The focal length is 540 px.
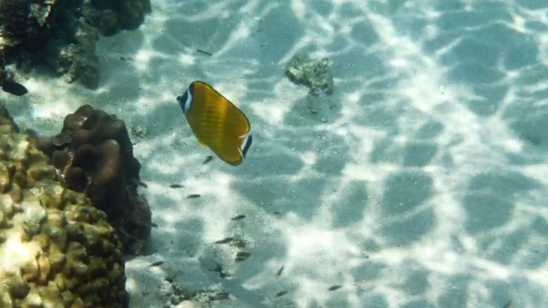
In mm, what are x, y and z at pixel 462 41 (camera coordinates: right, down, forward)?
(2857, -1704, 8396)

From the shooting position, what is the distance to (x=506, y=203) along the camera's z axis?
6.33 meters

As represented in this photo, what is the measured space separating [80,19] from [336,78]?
3.59m

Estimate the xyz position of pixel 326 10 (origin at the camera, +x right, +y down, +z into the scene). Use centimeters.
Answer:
(83, -225, 868)

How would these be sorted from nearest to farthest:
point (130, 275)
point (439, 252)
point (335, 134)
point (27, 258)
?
point (27, 258)
point (130, 275)
point (439, 252)
point (335, 134)

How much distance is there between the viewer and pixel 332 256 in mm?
5573

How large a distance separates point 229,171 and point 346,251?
5.44ft

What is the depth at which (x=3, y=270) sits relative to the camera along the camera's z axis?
3.29 m

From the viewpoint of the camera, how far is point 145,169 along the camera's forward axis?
616 cm

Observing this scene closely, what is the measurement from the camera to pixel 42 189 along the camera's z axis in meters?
3.90

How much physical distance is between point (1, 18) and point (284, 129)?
3666 mm

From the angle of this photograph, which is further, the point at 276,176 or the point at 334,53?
the point at 334,53

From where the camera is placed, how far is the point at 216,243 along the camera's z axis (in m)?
5.47

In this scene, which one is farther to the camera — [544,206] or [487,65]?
[487,65]

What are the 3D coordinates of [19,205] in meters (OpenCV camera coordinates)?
(-1.77, 0.36, 3.70)

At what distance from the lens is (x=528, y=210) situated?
629cm

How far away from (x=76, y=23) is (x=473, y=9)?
6.06m

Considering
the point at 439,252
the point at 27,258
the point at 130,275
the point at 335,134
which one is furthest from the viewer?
the point at 335,134

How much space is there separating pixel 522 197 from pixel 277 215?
116 inches

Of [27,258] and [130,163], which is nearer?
[27,258]

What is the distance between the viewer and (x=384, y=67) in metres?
7.99

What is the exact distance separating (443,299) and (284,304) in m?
1.62

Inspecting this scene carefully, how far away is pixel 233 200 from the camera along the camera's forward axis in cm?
595
